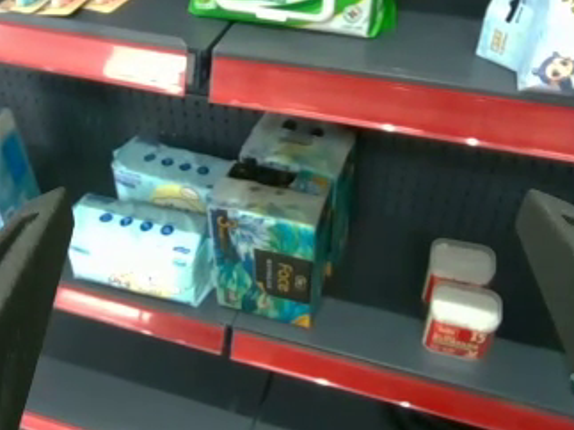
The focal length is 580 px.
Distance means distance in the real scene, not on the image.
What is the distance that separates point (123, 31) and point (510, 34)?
0.34 metres

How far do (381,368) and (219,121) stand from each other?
0.42 metres

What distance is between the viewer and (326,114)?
1.647ft

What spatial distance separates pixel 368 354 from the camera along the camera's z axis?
74.0 cm

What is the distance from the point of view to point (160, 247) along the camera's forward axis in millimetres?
745

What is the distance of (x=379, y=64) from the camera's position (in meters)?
0.50

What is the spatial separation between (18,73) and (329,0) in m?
0.62

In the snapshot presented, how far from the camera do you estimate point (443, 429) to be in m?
1.03

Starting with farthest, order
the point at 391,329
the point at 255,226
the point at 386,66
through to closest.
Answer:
1. the point at 391,329
2. the point at 255,226
3. the point at 386,66

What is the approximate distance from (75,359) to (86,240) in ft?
1.41

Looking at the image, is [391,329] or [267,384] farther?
[267,384]

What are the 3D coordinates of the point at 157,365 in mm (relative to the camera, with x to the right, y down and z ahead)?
(-245, 286, 1085)

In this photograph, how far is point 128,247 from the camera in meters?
0.75

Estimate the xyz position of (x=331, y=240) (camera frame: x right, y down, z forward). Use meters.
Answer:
(0.058, 0.035, 0.760)

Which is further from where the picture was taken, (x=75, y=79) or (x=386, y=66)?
(x=75, y=79)

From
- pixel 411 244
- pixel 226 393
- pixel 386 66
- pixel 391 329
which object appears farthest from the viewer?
pixel 226 393

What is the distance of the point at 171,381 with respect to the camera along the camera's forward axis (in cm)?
106.2

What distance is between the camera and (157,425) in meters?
1.00

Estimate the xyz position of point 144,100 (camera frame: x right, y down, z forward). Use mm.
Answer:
(-218, -175, 889)

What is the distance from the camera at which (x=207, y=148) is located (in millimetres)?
911

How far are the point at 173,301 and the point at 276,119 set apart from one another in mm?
282

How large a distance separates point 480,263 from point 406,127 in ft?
1.12
